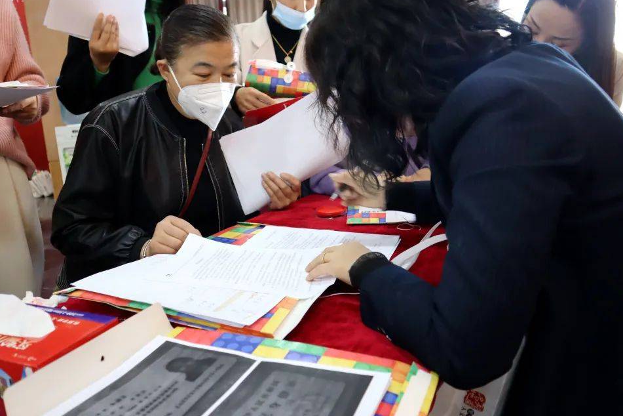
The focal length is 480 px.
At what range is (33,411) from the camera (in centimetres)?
44

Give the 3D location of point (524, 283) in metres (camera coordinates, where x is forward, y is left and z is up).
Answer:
(0.50, -0.22, -0.08)

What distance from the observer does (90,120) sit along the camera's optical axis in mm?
1261

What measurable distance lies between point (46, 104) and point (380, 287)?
1468 mm

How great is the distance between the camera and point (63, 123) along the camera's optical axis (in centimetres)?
444

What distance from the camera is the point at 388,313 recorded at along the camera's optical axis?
23.2 inches

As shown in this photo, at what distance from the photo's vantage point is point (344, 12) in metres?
0.71

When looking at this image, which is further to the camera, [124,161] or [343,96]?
[124,161]

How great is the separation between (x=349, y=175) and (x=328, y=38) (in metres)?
0.49

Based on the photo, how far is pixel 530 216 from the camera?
504 mm

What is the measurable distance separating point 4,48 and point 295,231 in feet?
3.76

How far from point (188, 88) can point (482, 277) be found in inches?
40.0

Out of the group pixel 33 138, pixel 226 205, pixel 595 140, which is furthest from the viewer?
pixel 33 138

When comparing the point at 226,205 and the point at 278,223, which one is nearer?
the point at 278,223

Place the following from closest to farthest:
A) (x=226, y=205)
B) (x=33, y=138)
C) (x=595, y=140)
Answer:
(x=595, y=140) < (x=226, y=205) < (x=33, y=138)

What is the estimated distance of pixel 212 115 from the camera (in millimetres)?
1320

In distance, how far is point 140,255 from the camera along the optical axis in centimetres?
105

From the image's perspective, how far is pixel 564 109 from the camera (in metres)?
0.55

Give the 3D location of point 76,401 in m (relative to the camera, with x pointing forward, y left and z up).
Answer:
(0.46, 0.23, -0.19)

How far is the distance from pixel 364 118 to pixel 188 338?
1.36ft

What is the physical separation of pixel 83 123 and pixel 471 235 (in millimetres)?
1106

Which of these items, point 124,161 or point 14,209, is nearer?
point 124,161

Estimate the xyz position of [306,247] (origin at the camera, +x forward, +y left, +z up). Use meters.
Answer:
(0.94, 0.01, -0.08)
